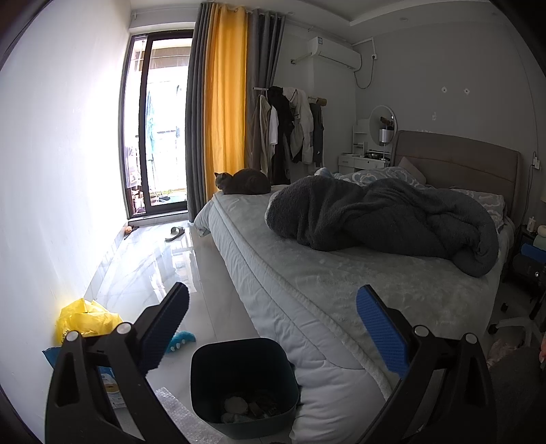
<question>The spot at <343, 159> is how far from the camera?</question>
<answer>8.6 ft</answer>
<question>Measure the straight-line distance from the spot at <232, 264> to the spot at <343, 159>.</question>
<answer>7.9 ft</answer>
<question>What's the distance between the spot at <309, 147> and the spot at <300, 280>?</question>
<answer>6.7 ft</answer>
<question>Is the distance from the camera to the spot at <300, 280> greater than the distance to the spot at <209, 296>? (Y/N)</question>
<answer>N</answer>
